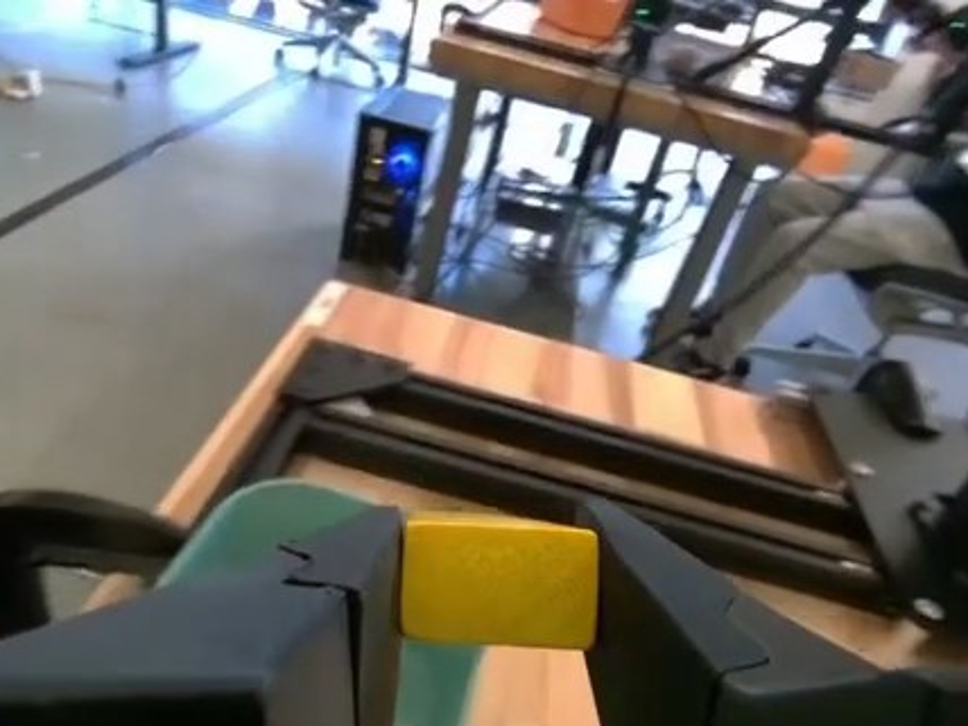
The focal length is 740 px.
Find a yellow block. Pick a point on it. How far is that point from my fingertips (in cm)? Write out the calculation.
Where the fingertips would meet: pixel (482, 543), depth ≈ 11.0 cm
Yellow block: pixel (500, 580), depth ≈ 9.4 cm
Ahead = object depth - fingertip depth = 9.4 - 11.0 = -1.6 cm
Right of the fingertips ≈ 0.1 cm
Down from the fingertips ≈ 0.2 cm
Total distance = √(ahead² + right² + down²) = √((-1.6)² + 0.1² + 0.2²) = 1.6 cm
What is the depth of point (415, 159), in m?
2.217
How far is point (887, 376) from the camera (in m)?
0.496
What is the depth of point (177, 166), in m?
2.864
